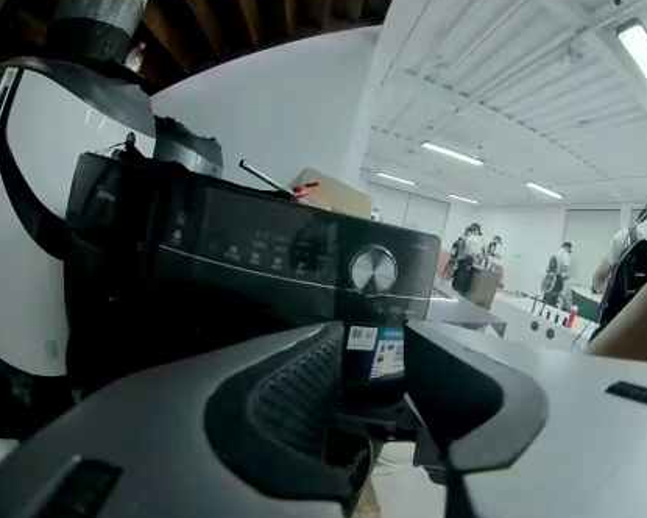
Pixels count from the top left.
- What's the depth to the spot at <568, 212>? (Unit: m)
- 4.16 metres
- What's the depth to the spot at <251, 67>? (Unit: m)
- 1.42 metres
- What's the depth to the spot at <535, 289>? (Unit: m)
- 4.76 metres
- What's the depth to the spot at <574, 220>? (Unit: m)
- 3.98 metres
- What's the depth to the spot at <548, 117>? (Unit: m)
- 1.78 metres
- What's the depth to the spot at <569, 72>? (Unit: m)
- 0.97 metres
- Depth reading at the spot at <558, 152>? (Unit: m)
- 2.35 metres
